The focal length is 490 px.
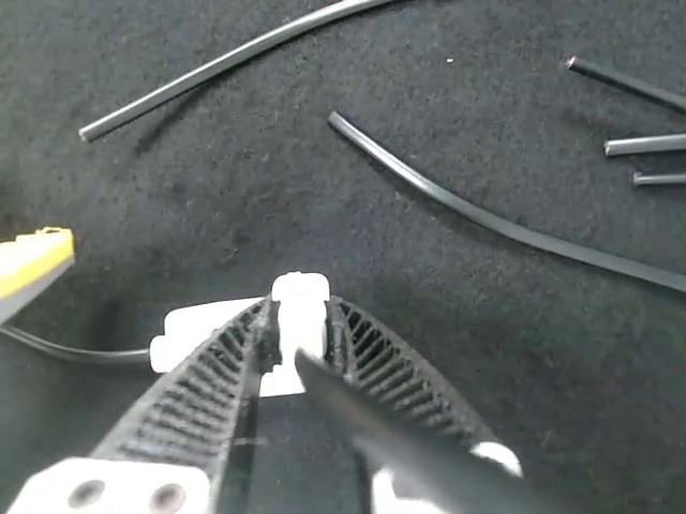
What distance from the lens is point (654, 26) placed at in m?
0.15

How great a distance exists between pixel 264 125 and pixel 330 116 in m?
0.02

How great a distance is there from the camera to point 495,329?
0.15m

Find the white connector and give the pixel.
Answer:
[205,327]

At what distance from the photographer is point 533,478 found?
5.85 inches

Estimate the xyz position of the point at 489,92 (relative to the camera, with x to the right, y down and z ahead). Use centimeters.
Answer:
(5.0, -5.1, 15.9)

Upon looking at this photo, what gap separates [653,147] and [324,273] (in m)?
0.11

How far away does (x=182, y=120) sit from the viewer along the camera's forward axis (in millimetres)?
173

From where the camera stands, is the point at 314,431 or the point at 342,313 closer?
the point at 342,313

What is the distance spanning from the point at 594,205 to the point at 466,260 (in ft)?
0.14

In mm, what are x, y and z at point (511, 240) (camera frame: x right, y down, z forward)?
(56, -3, 155)

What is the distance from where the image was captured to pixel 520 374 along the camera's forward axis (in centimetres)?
15.2

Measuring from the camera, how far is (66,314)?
0.574ft

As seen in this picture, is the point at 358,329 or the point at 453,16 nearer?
the point at 358,329

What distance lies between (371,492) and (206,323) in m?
0.08

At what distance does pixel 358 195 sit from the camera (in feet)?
0.54

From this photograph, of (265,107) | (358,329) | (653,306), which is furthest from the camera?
(265,107)

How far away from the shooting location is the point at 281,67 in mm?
170
